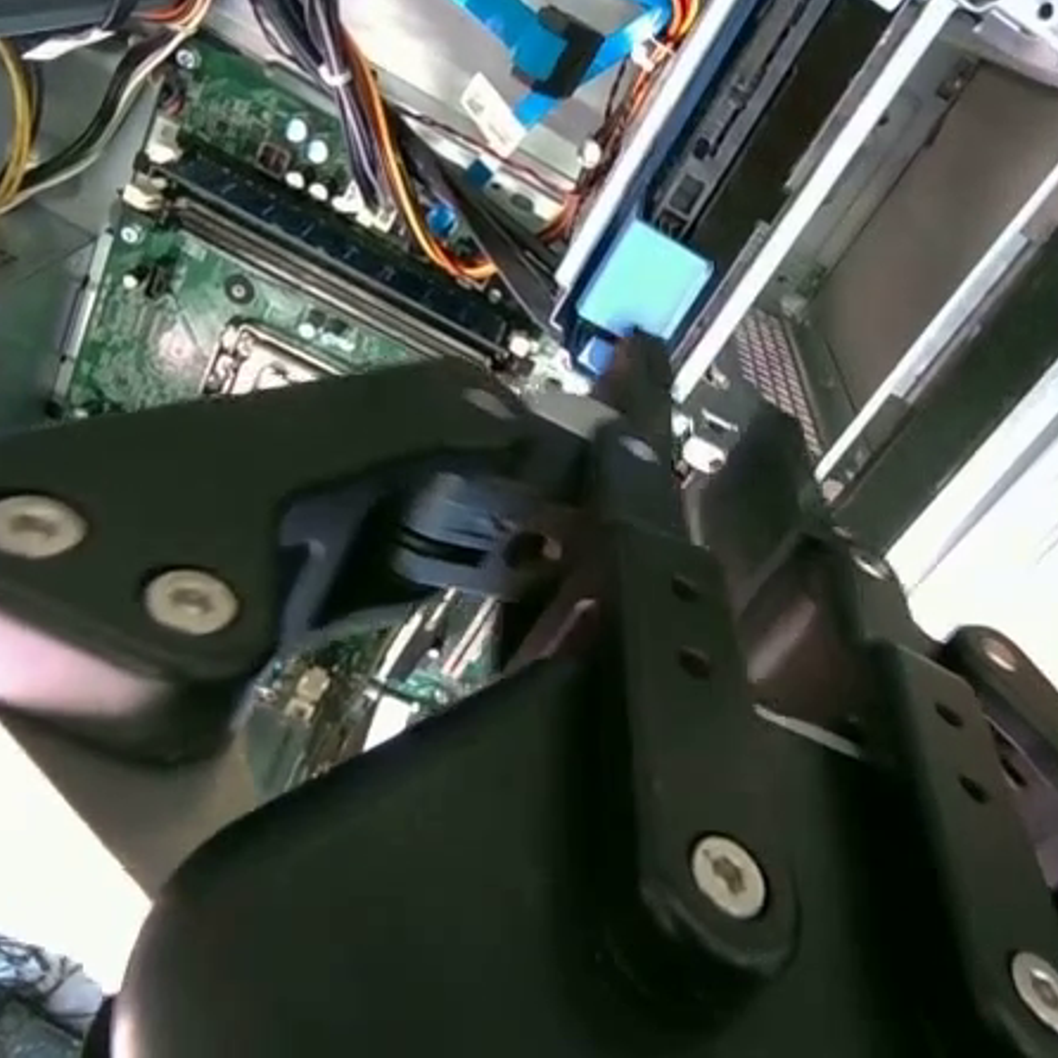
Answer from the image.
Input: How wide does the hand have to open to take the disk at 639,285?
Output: about 0.022 metres
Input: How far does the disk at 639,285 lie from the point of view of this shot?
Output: about 0.220 metres
